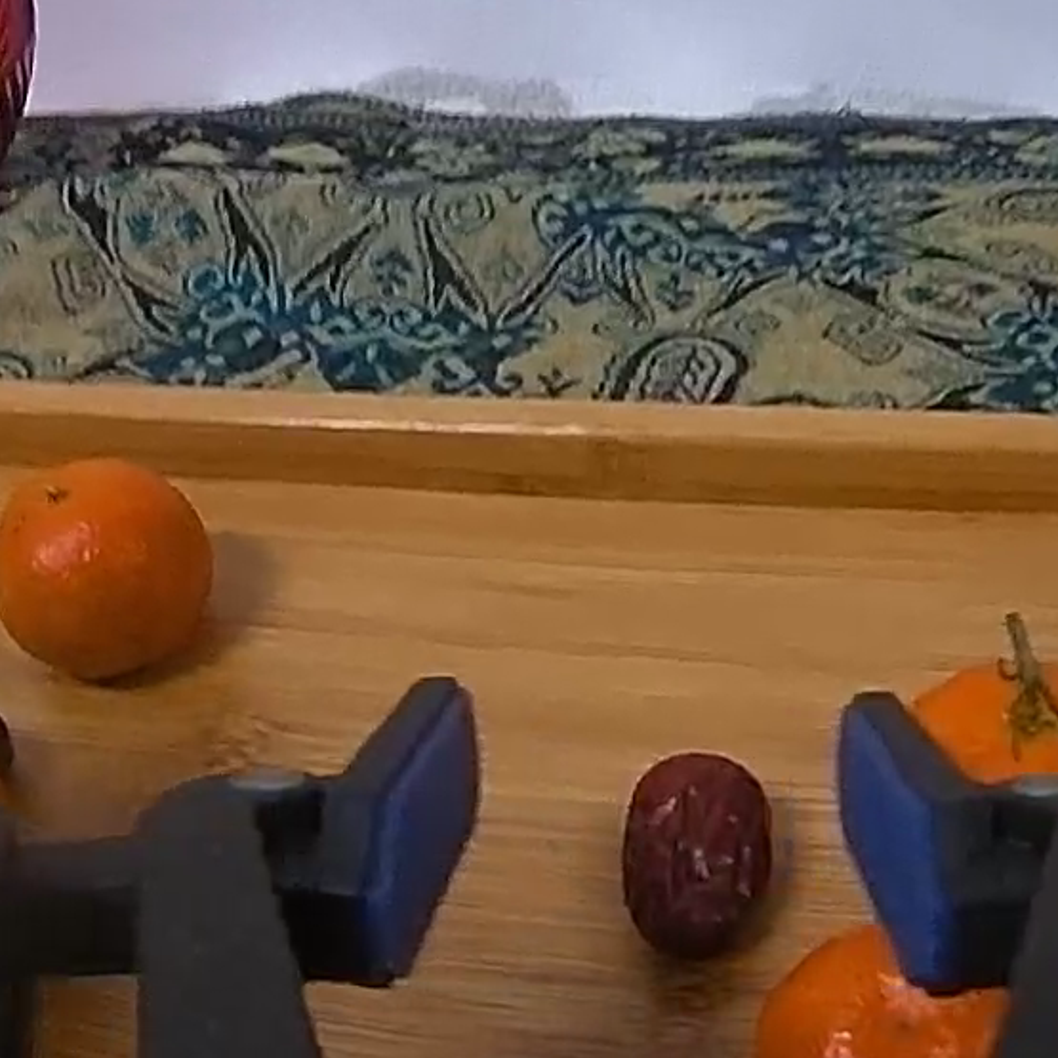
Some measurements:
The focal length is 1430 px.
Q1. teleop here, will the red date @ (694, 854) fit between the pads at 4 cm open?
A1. Yes.

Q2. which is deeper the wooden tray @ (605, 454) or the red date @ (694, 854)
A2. wooden tray

